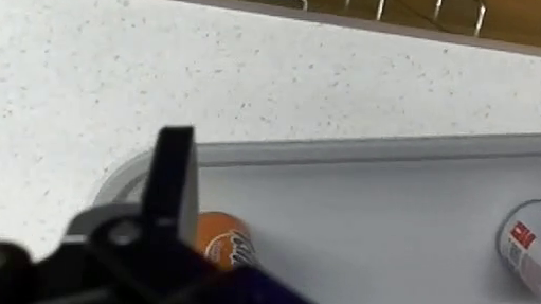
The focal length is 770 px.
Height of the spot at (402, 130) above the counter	0 millimeters
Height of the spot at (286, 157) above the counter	17 millimeters
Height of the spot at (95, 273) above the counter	365 millimeters
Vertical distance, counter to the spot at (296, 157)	17 millimeters
